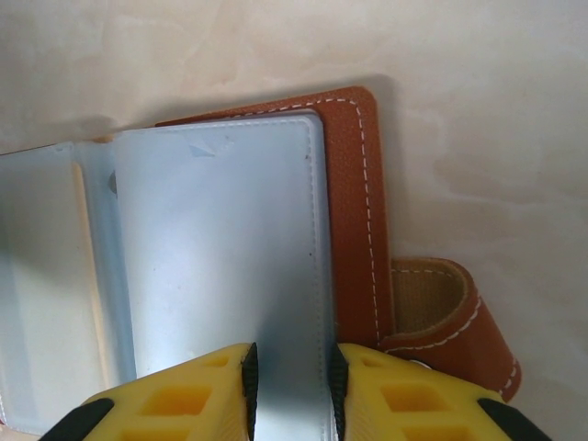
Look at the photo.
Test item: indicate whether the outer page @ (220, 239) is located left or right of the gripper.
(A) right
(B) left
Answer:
(B)
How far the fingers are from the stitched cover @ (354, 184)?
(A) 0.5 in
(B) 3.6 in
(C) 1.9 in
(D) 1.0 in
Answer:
(C)
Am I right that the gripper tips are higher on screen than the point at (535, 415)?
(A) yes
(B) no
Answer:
(A)
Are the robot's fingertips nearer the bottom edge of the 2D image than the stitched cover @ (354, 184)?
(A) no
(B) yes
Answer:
(B)
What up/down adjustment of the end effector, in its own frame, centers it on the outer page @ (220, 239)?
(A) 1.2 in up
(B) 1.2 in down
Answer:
(A)
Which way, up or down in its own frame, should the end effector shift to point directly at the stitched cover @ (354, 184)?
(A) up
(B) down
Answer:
(A)
